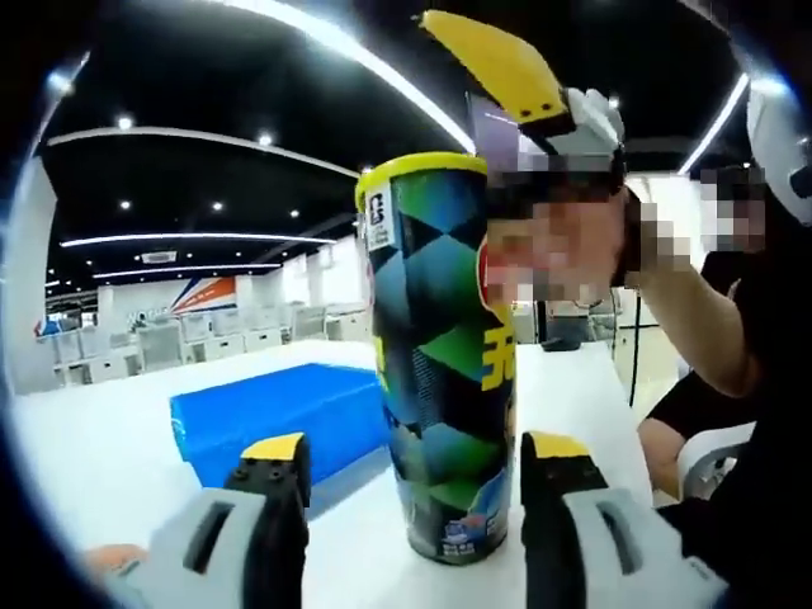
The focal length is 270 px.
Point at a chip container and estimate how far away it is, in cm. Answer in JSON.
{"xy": [438, 355], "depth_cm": 9.7}
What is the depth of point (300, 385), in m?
0.349
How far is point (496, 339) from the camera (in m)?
0.100
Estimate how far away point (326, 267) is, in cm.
581.2
